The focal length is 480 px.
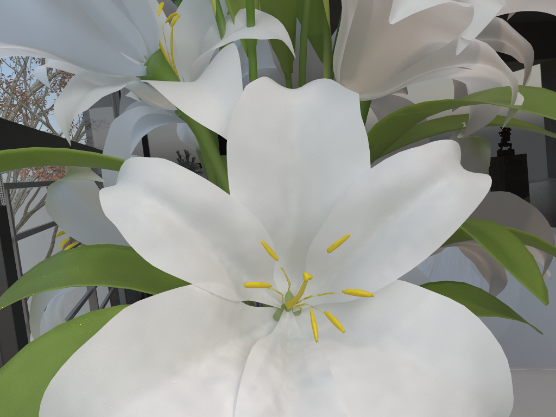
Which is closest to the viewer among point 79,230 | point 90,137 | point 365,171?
point 365,171

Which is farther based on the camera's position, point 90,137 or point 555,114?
point 90,137

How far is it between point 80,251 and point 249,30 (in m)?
0.18

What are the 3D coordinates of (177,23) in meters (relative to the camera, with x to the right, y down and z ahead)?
(-0.07, -0.13, 0.35)

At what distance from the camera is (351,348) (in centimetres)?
23

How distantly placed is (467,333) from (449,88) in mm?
4126

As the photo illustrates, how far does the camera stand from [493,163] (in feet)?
13.5

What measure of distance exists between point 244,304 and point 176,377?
6 centimetres

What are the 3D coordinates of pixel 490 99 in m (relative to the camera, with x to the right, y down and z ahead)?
(0.12, -0.06, 0.27)

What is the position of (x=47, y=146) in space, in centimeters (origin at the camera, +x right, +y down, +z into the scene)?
(-68, -17, 143)

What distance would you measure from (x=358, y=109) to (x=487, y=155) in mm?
199

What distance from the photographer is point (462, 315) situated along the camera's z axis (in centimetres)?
22

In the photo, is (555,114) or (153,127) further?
(153,127)

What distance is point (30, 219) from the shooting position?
1759 millimetres

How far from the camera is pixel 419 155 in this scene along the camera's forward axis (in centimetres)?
22

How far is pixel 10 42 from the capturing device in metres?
0.24

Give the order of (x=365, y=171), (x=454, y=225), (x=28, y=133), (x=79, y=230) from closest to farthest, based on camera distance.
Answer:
(x=454, y=225) → (x=365, y=171) → (x=79, y=230) → (x=28, y=133)

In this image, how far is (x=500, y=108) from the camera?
4086 millimetres

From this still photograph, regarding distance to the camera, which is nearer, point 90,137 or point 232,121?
point 232,121

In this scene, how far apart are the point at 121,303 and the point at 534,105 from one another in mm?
4225

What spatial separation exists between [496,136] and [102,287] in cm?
334

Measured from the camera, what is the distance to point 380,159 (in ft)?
1.63

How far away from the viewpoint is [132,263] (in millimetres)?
317
